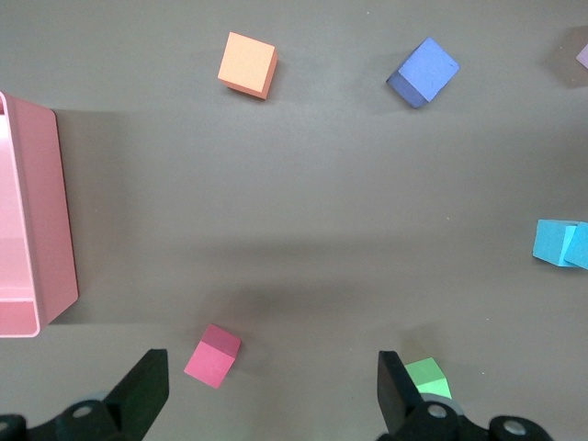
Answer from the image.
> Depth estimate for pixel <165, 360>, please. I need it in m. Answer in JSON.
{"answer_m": 0.164}
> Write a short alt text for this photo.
Colorful blocks and a pink container are spread over a plain gray surface, with black gripper fingers at the bottom edge.
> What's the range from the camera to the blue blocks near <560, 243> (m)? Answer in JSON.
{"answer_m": 0.510}
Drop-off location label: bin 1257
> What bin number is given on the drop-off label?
Bin 1257
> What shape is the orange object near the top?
It is shaped like a cube.
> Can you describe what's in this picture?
A gray surface seen from above holds scattered blocks in orange, blue, pink, green and light blue, with a pink open container on the left and two black gripper fingers at the bottom.
